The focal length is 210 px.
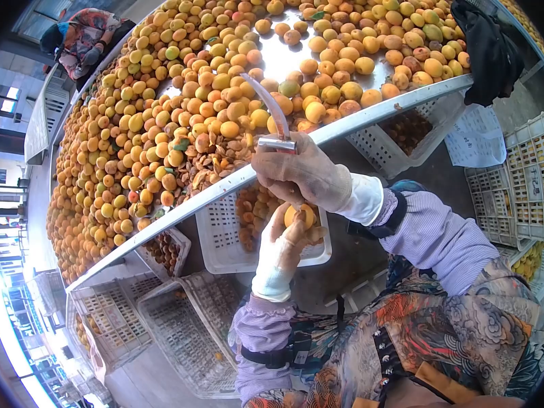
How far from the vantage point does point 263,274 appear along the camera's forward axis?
0.947ft

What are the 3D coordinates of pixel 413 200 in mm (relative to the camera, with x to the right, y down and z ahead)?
(182, -6, 225)

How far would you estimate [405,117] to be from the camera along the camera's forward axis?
61.5cm

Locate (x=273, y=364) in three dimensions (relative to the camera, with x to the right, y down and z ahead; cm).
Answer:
(0.2, 26.3, 26.7)

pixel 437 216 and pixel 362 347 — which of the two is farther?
pixel 362 347

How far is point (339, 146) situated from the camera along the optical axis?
758 mm

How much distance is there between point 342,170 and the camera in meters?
0.222

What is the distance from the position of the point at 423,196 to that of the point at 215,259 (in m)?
0.556

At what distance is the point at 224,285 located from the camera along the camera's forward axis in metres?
0.804

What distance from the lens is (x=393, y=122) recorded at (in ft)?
2.015

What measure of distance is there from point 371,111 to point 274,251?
27.4 cm

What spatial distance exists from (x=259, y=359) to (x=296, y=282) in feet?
1.606

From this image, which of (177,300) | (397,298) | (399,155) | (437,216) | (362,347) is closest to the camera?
(437,216)

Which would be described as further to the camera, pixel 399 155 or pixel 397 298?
pixel 399 155

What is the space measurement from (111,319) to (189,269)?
18.68 inches

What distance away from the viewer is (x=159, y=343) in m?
0.630

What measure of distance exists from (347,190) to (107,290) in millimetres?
970

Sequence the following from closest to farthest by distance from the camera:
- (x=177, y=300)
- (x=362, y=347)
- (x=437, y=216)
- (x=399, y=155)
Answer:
(x=437, y=216) → (x=362, y=347) → (x=399, y=155) → (x=177, y=300)

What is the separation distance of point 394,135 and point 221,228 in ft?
2.237

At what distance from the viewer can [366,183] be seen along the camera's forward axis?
223mm

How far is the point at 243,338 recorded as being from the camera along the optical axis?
11.08 inches

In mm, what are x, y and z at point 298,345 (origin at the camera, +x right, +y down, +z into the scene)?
(45, 241, 294)

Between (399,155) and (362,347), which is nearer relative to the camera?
(362,347)
